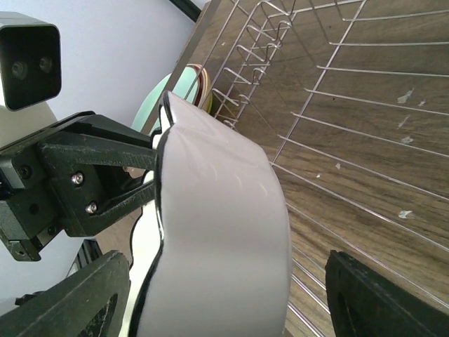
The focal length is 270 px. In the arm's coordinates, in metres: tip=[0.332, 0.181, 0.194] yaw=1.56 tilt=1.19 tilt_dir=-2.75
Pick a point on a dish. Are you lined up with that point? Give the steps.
Dish: pixel (217, 239)
Where the gripper would land, going straight down: (396, 311)
Gap right in the image: about 0.021 m, after correcting for the viewing angle (in raw pixels, the point is left of the landing spot)
Gap up in the image: about -0.001 m
Image right, in the arm's axes = (cos(yaw), sin(yaw)) = (cos(1.56), sin(1.56)) = (0.011, 1.000)
Image up, in the arm's axes = (-sin(yaw), cos(yaw)) = (-1.000, 0.011)
Move = gap right * image right + gap up * image up = 0.021 * (0.011, 1.000) + (-0.001) * (-1.000, 0.011) = (0.001, 0.021) m
Target = tip + move = (0.332, 0.181) + (0.001, 0.021) = (0.333, 0.202) m
Length of the move = sqrt(0.001^2 + 0.021^2) = 0.021 m
Lined up (within 0.02 m)? 0.021 >= 0.02, so no
